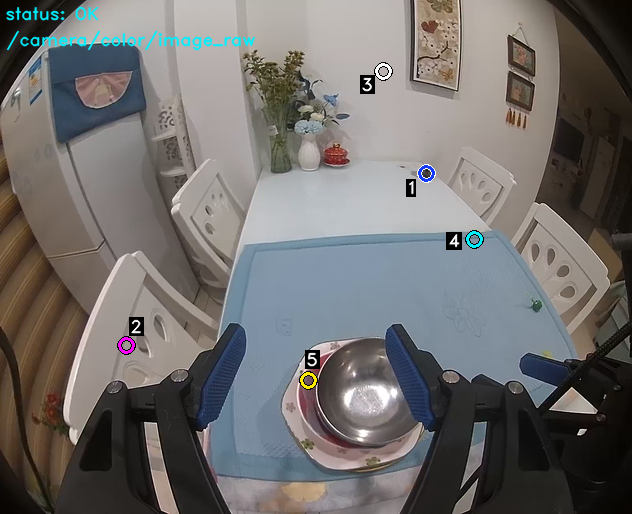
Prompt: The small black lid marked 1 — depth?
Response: Approximately 0.927 m.

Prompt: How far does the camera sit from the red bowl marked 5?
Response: Approximately 0.248 m.

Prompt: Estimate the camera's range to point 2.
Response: Approximately 0.283 m.

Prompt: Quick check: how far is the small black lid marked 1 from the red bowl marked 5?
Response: Approximately 0.990 m.

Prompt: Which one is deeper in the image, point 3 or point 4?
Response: Point 3.

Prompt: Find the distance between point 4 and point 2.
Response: Approximately 0.829 m.

